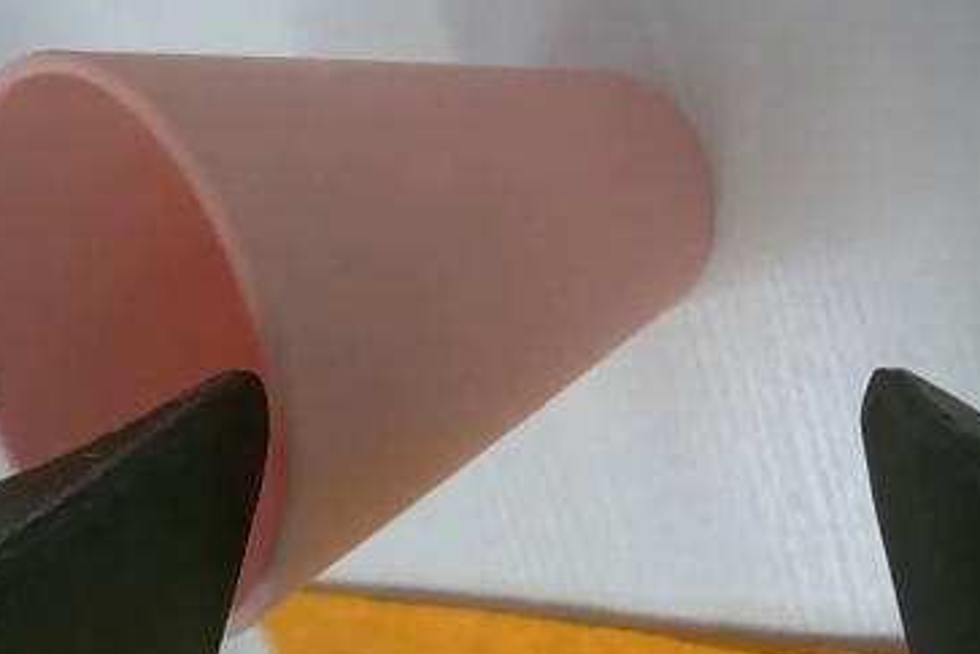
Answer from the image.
jaw tip to the pale pink plastic cup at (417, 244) distance = 2.9 cm
